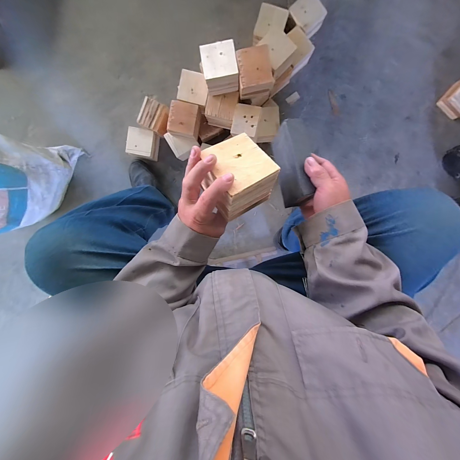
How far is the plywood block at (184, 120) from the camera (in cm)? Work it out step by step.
Edges: (187, 102), (181, 136)
Real size ≈ 11.3 cm
Size in pixels = √((187 - 181)² + (136 - 102)²) = 35 px
Focal length ≈ 210 px
Distance from the camera = focal length · real size / size in pixels = 210 · 11.3 / 35 = 67.8 cm
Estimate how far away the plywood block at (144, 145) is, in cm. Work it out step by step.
Edges: (126, 141), (159, 146)
Real size ≈ 12.5 cm
Size in pixels = √((159 - 126)² + (146 - 141)²) = 33 px
Distance from the camera = focal length · real size / size in pixels = 210 · 12.5 / 33 = 79.5 cm
